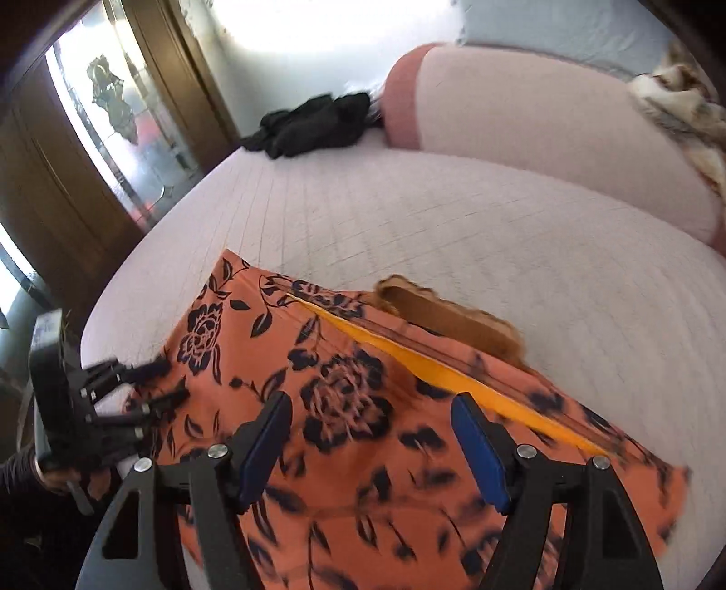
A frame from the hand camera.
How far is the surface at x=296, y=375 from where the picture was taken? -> About 7.5in from the camera.
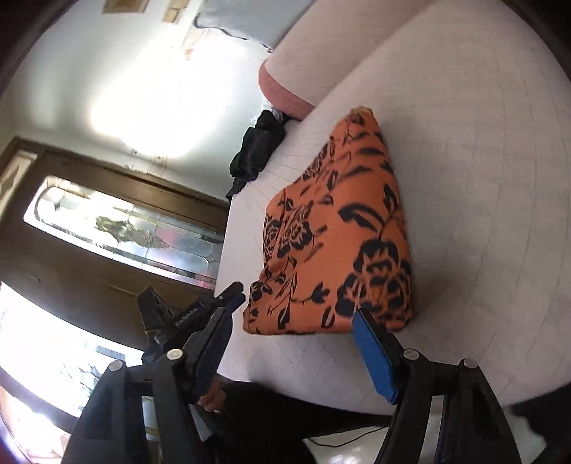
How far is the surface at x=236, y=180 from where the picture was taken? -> About 40.9in from the camera.
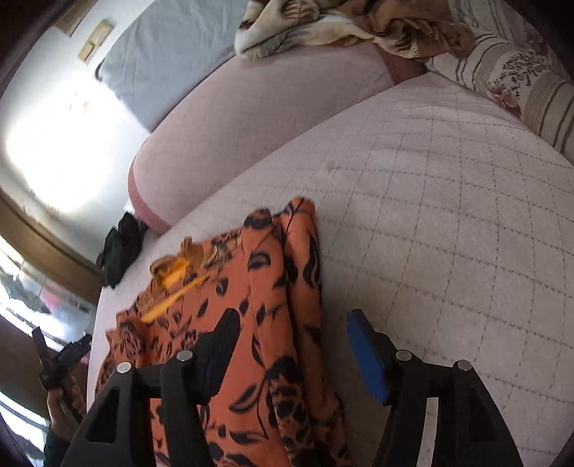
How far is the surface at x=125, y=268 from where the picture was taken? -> About 20.5in from the camera.
